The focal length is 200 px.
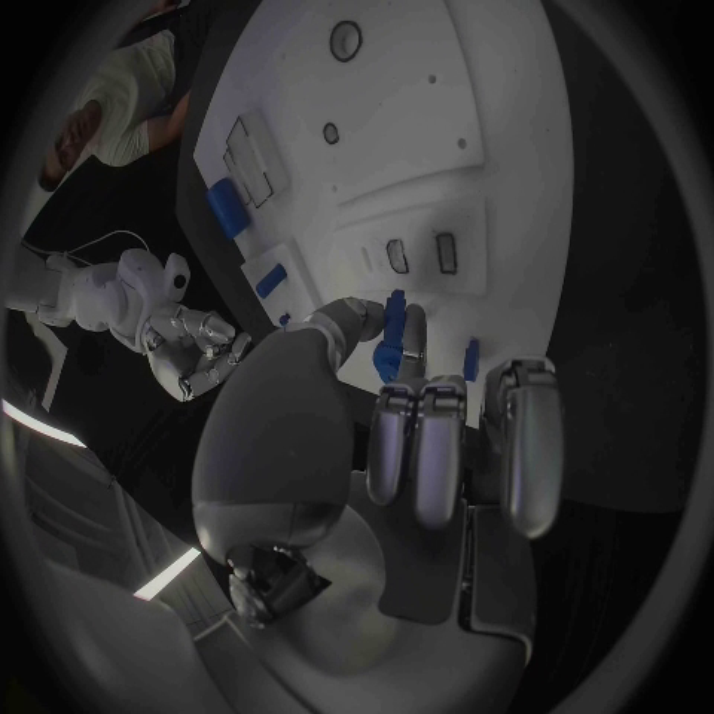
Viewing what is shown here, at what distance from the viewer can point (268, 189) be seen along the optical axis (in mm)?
143

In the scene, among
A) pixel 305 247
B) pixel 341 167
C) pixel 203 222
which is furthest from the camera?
pixel 203 222

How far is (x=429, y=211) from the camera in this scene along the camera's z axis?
0.352 ft

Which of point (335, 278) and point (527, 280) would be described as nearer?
point (527, 280)

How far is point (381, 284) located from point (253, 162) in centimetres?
14.9

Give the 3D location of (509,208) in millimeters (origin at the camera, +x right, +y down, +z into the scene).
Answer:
(86, -68, 84)

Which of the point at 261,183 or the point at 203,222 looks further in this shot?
the point at 203,222

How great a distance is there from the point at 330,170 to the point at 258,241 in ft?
0.537

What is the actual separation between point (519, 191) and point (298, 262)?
206 millimetres

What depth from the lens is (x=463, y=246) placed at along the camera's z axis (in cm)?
10.8

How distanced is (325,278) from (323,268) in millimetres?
11

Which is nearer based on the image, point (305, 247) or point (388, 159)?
point (388, 159)

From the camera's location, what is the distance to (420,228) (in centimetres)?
11.7

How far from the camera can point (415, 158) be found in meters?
0.090

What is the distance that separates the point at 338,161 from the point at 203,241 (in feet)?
1.460

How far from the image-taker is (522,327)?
0.120 meters

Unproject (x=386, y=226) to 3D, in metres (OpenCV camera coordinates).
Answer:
(0.018, -0.073, 0.129)

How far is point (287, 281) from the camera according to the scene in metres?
0.233

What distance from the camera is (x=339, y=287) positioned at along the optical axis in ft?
0.687

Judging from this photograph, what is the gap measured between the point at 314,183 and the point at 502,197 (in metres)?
0.140

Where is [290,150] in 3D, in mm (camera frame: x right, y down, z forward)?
(-58, -139, 130)

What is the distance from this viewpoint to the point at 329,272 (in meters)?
0.203

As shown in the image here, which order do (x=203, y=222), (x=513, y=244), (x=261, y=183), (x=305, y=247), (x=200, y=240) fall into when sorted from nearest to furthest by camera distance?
(x=513, y=244) < (x=261, y=183) < (x=305, y=247) < (x=203, y=222) < (x=200, y=240)
